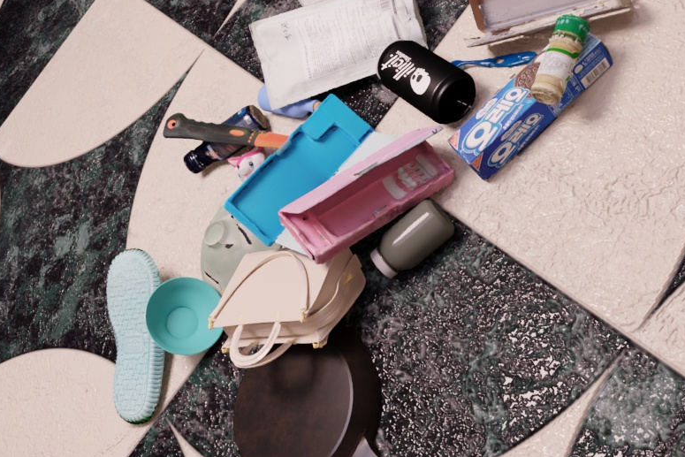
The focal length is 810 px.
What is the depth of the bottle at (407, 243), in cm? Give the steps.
Edge pixels: (376, 268), (444, 211)
True span parallel to the image plane ≈ 11.6 cm
Span in the image = √((444 - 376)² + (268 - 211)²) = 89 px
Depth = focal length · true span / span in the image = 810 · 11.6 / 89 = 105.6 cm
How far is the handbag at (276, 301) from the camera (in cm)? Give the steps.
Edge pixels: (216, 306), (352, 306)
True span parallel to the image plane ≈ 18.1 cm
Span in the image = 352 - 216 = 136 px
Depth = focal length · true span / span in the image = 810 · 18.1 / 136 = 107.8 cm
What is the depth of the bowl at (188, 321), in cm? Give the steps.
Edge pixels: (183, 277), (183, 355)
True span parallel to the image plane ≈ 12.1 cm
Span in the image = 355 - 277 = 78 px
Depth = focal length · true span / span in the image = 810 · 12.1 / 78 = 125.7 cm
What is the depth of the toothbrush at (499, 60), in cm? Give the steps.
Edge pixels: (452, 64), (536, 54)
True span parallel to the image plane ≈ 12.0 cm
Span in the image = √((536 - 452)² + (64 - 54)²) = 85 px
Depth = focal length · true span / span in the image = 810 · 12.0 / 85 = 114.4 cm
